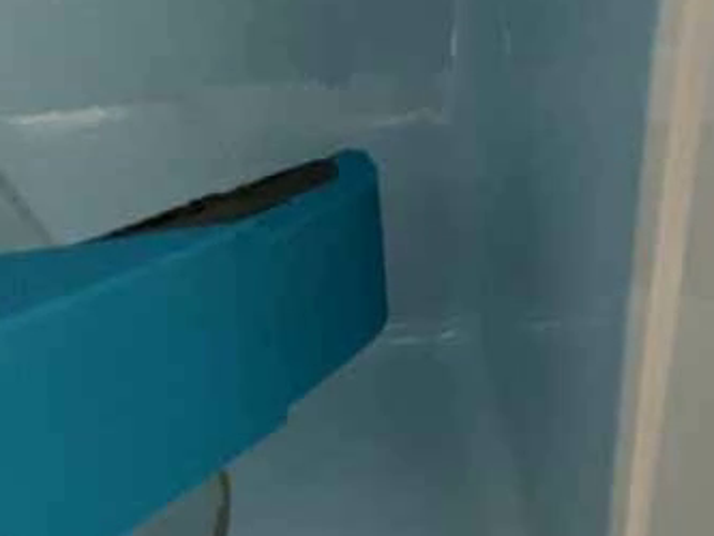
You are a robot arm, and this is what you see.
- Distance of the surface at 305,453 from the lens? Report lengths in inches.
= 9.5
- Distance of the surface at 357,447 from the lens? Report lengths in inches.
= 9.4
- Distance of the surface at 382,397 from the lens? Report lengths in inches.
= 10.0
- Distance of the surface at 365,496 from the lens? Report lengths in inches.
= 8.8
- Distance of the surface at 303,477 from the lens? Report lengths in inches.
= 9.2
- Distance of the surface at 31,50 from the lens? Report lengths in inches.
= 9.4
